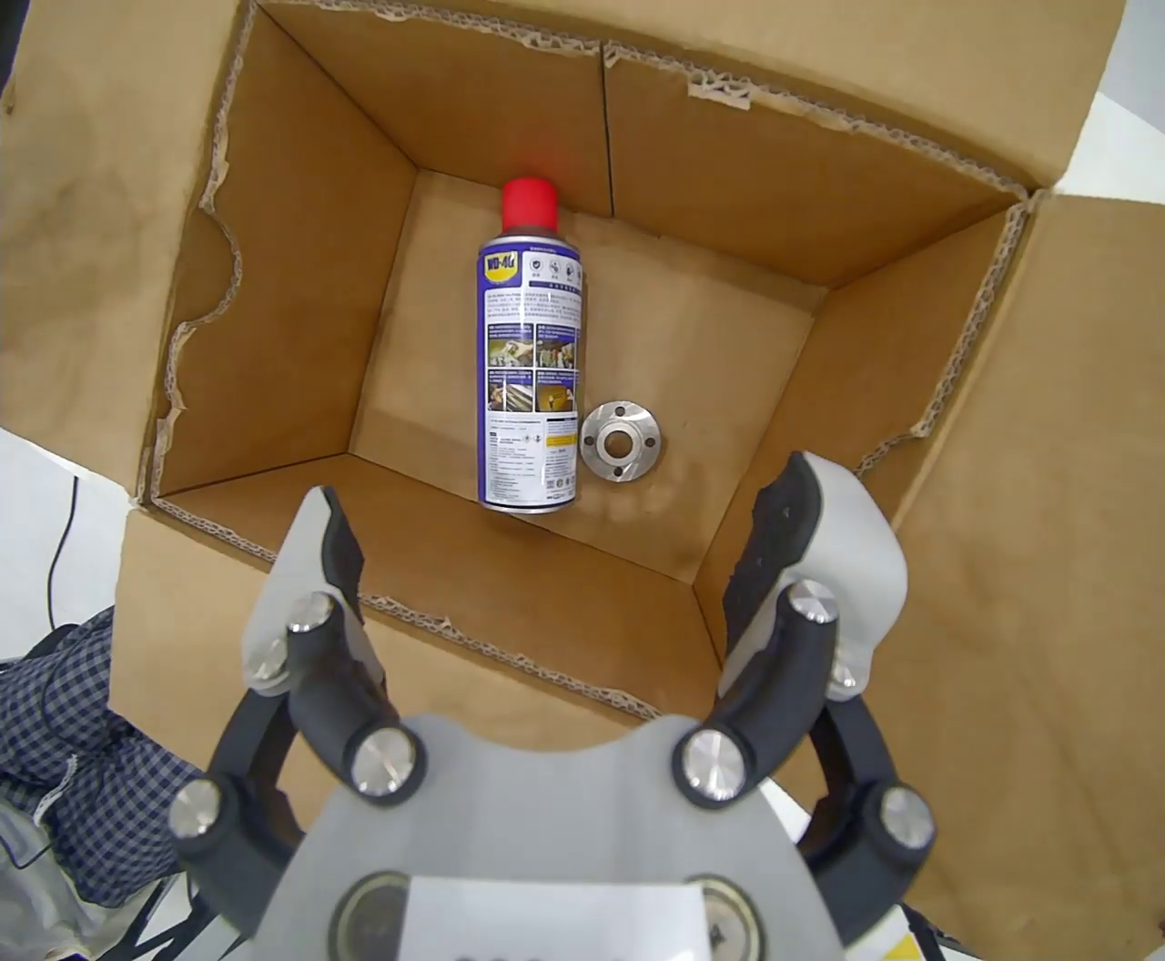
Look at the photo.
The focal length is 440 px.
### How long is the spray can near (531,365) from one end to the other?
I'd guess 200 millimetres.

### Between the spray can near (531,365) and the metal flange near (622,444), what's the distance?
About 93 millimetres apart.

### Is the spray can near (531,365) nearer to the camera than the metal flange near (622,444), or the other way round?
The spray can is closer.

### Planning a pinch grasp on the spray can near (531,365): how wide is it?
About 60 millimetres across.

